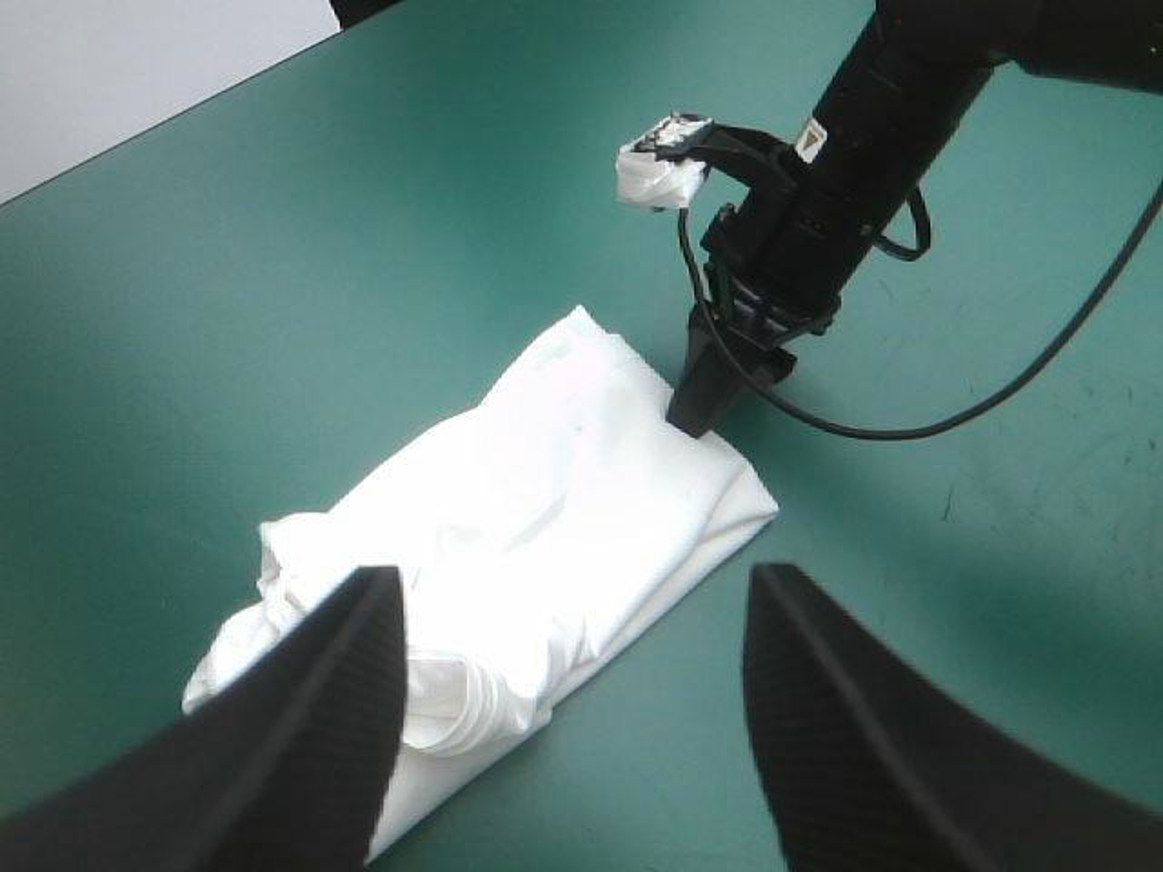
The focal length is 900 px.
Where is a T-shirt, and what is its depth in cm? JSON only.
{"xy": [527, 509], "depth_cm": 47.4}
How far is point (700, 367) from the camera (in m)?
0.447
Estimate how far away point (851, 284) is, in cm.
55.5
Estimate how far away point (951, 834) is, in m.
0.062
